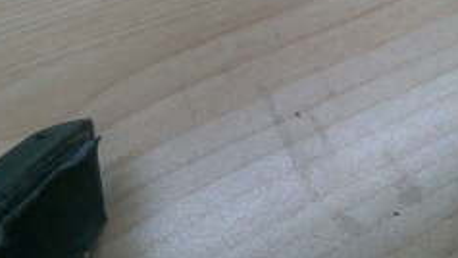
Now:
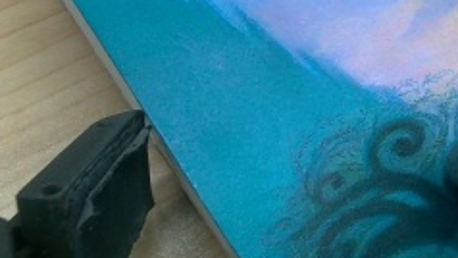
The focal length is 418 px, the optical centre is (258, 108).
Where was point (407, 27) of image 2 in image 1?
out of view
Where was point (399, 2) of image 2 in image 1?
out of view
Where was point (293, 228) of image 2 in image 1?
out of view
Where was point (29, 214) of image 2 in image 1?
on the gripper
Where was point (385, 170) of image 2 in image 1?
out of view
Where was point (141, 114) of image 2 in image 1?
on the gripper
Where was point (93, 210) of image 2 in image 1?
on the gripper
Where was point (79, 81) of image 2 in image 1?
out of view
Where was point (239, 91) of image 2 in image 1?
out of view
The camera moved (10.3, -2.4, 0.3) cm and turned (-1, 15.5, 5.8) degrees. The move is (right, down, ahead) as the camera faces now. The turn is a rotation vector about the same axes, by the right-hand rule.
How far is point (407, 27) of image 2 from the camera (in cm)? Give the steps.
Same point in image 1: out of view, so can't triangulate
Estimated depth ~ 11.4 cm
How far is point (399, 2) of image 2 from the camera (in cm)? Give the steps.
Same point in image 1: out of view, so can't triangulate
Estimated depth ~ 11.9 cm
